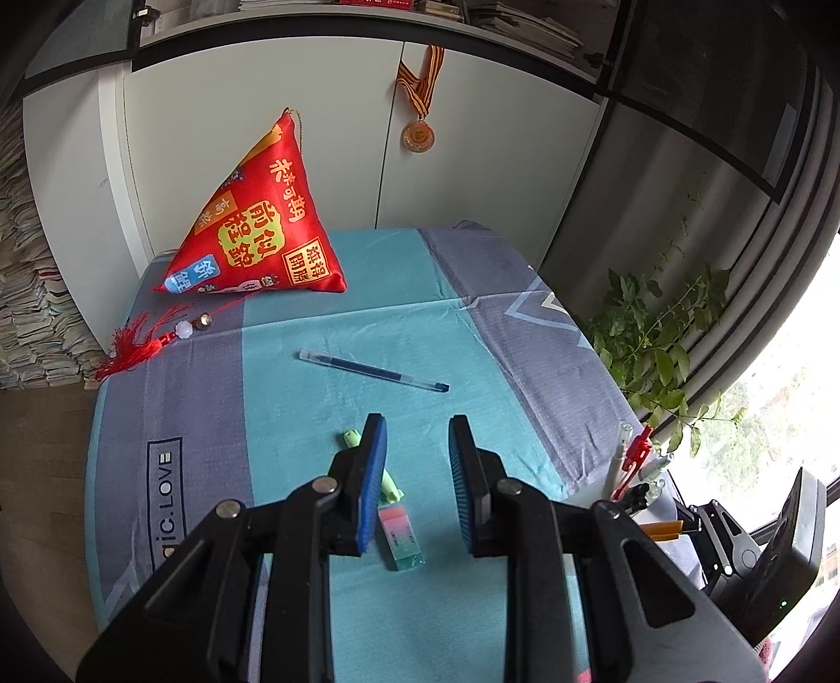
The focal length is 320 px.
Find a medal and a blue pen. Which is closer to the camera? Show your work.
Medal: pixel (418, 136), depth ≈ 52.9 cm
Blue pen: pixel (304, 354), depth ≈ 29.2 cm
Comparison: 29.2 < 52.9
Closer: blue pen
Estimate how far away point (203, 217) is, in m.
0.239
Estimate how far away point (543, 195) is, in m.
0.749
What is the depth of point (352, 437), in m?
0.239
